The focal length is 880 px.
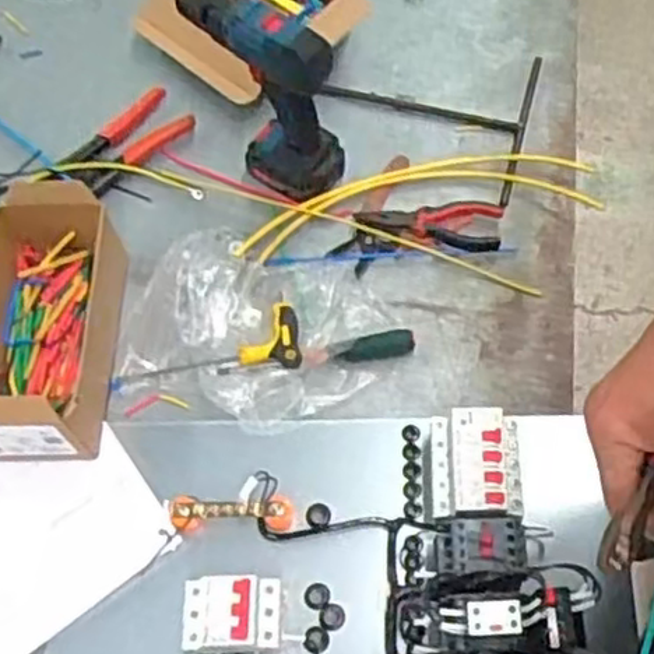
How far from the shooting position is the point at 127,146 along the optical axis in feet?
3.14

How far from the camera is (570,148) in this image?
3.152 feet

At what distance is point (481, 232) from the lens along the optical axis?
887 mm

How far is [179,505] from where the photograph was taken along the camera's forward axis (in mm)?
766

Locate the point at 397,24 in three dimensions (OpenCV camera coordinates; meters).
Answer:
(0.082, -0.343, 1.016)

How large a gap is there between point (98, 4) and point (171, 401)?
19.52 inches

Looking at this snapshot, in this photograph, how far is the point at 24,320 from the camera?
2.843 feet

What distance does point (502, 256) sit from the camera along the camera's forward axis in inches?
34.75

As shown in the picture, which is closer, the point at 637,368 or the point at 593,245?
the point at 637,368

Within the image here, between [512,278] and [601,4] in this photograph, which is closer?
[512,278]

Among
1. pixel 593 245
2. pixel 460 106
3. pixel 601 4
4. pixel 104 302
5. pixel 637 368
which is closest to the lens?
pixel 637 368

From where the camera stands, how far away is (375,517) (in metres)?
0.78

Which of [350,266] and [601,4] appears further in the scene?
[601,4]

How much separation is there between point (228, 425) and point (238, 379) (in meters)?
0.04

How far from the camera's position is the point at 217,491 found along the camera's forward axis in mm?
797

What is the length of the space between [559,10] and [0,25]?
634mm

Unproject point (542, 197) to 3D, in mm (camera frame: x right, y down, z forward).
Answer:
(226, -135, 912)

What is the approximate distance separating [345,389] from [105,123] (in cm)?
40.6

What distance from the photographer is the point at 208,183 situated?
3.050ft

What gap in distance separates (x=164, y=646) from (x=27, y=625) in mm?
115

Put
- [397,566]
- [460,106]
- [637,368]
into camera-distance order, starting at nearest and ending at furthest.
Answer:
[637,368], [397,566], [460,106]

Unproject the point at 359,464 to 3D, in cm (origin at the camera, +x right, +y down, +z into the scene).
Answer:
(3.1, 12.6, 80.4)

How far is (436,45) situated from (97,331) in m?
0.50
